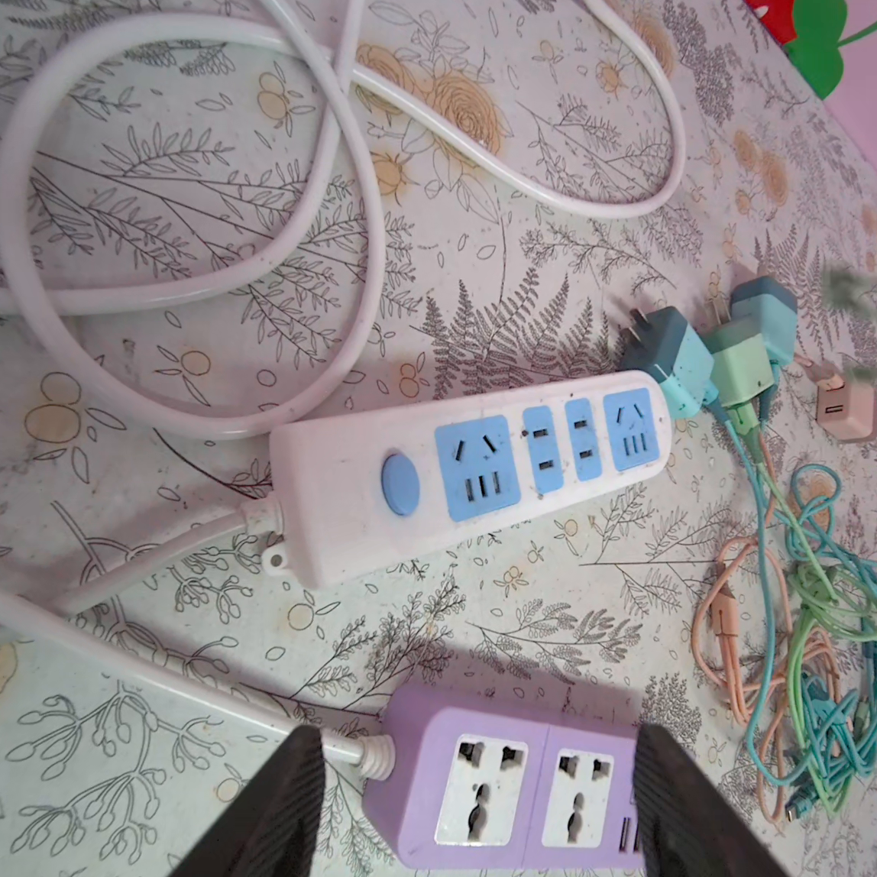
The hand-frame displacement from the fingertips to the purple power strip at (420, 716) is 2.3 centimetres left, 7.0 centimetres down and 5.9 centimetres forward.
